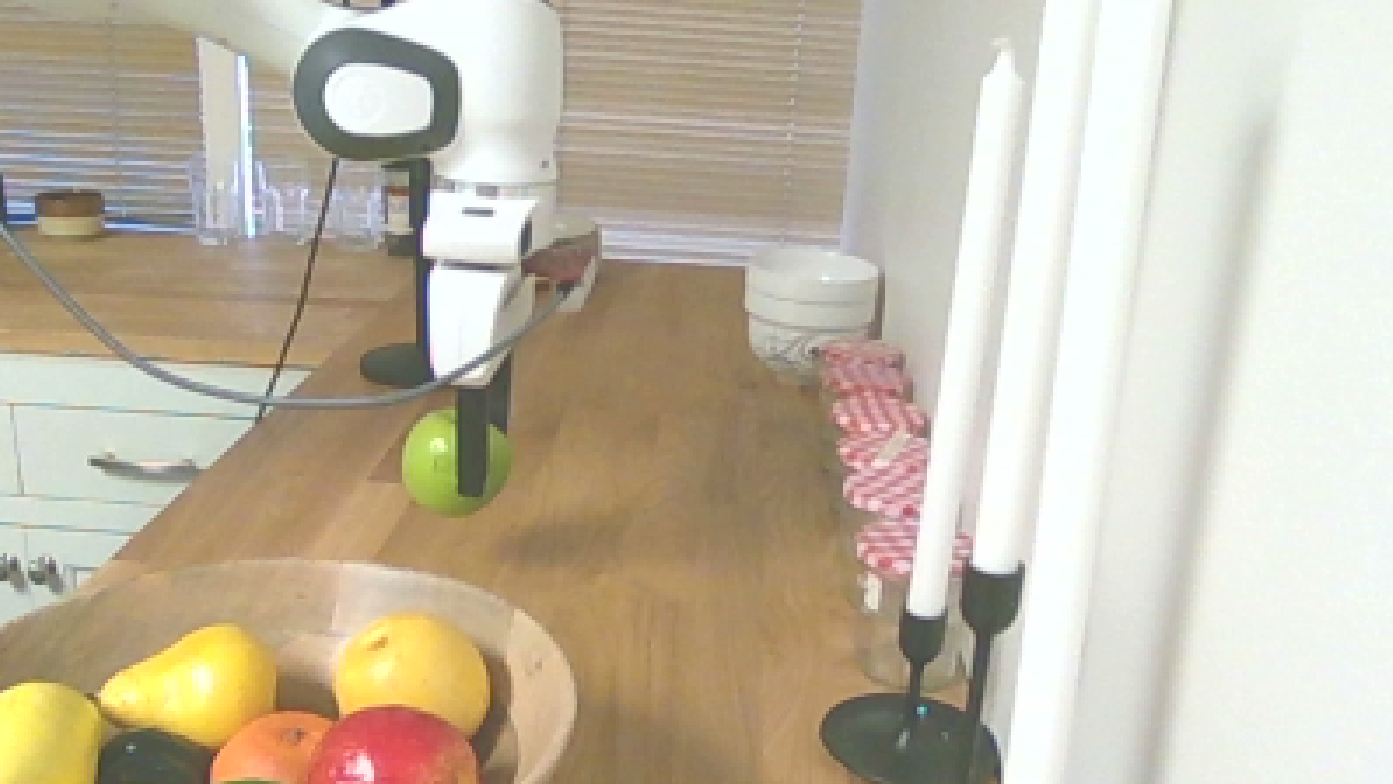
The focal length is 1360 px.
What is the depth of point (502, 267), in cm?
88.1
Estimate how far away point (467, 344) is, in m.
0.88
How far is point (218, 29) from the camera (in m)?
0.96
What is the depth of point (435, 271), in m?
0.88
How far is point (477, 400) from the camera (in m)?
0.94
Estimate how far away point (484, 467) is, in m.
0.96
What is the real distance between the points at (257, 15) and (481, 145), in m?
0.21
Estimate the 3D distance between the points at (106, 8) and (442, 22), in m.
0.23
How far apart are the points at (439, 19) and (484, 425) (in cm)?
27.3
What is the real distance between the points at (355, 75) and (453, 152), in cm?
8.0
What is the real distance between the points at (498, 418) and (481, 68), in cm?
27.1
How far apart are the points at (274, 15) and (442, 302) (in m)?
0.26
